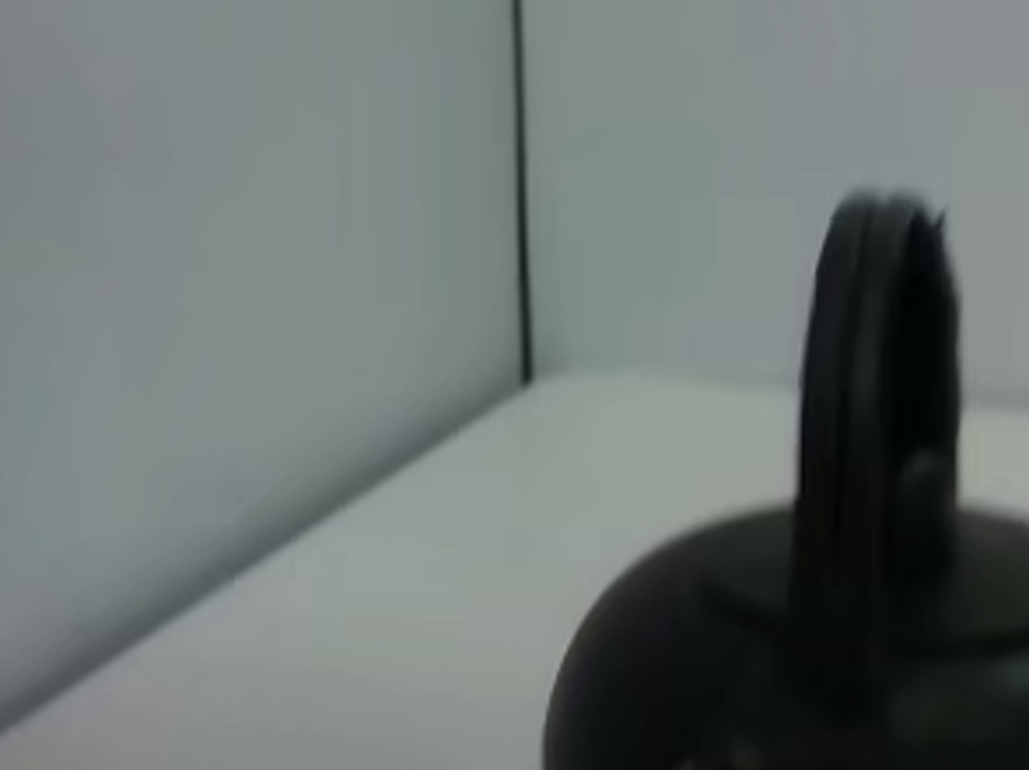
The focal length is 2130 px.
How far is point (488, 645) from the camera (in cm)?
59.0
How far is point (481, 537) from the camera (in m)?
0.672
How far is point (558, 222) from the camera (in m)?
0.824
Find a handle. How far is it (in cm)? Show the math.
Location: (876, 498)
Opposite edges: (863, 692), (895, 196)
Span in the image = sqrt((895 - 863)**2 + (692 - 196)**2) = 497 px
Real span ~ 8.9 cm
Depth = focal length * real span / span in the image = 2130 * 8.9 / 497 = 38.1 cm
